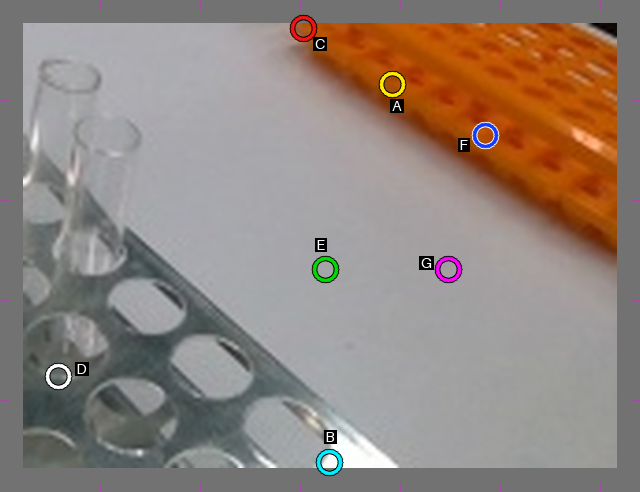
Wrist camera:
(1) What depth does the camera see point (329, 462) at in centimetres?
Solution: Its depth is about 17.2 centimetres.
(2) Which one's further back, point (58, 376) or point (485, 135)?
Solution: That's point (485, 135).
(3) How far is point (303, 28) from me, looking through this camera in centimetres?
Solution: Roughly 47.0 centimetres.
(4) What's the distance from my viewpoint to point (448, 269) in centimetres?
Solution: The camera is 35.9 centimetres from point (448, 269).
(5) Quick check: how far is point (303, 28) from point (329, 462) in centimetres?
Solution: It comes to 34.5 centimetres.
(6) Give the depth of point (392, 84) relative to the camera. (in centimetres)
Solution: I'd say 44.3 centimetres.
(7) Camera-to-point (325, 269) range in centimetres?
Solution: Around 33.7 centimetres.
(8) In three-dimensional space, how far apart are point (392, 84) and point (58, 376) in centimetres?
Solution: My estimate is 31.3 centimetres.
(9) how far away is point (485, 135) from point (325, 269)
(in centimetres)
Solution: The distance is about 13.3 centimetres.
